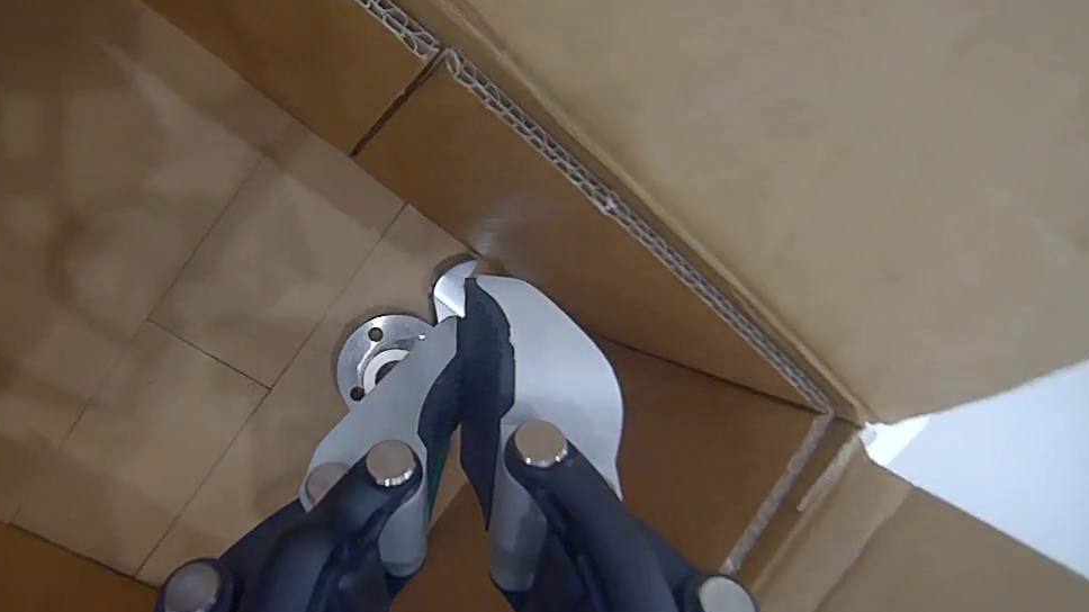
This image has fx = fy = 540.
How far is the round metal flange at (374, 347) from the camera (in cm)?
26.2
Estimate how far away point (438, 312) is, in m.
0.26
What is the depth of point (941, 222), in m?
0.10
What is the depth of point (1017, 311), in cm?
10.7
